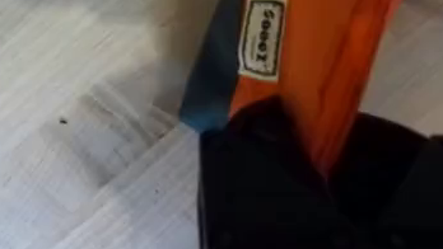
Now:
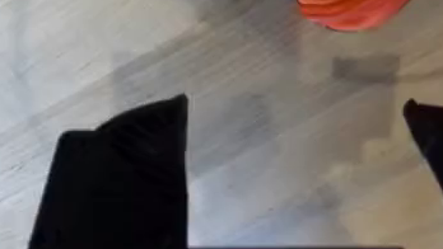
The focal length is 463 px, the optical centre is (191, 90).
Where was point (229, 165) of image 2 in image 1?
out of view
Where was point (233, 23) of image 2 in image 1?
[139, 180]
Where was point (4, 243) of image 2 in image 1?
out of view
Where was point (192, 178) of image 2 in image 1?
out of view
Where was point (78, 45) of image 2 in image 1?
out of view
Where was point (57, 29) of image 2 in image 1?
out of view
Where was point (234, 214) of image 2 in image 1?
out of view
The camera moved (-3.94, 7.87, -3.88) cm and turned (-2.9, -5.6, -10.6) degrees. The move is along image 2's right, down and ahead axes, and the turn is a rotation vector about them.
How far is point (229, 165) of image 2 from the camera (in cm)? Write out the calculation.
Match in image 1: out of view, so can't triangulate
Estimated depth ≈ 32.5 cm
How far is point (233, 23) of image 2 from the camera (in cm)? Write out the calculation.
Match in image 1: (139, 180)
Lens distortion: small
With the camera's turn undone = (139, 180) rotated by (2.9, 5.6, 10.6) degrees = (171, 149)
Parallax in y = 149 - 23 = 126 px
Pixels from centre = 149 - 90 = 59 px
Depth = (focal length × move down - pixels from centre × move ahead) / parallax = (463 × 7.87 - 59 × (-3.88)) / 126 = (3643.81 - (-228.92)) / 126 = 3872.73 / 126 = 30.7 cm
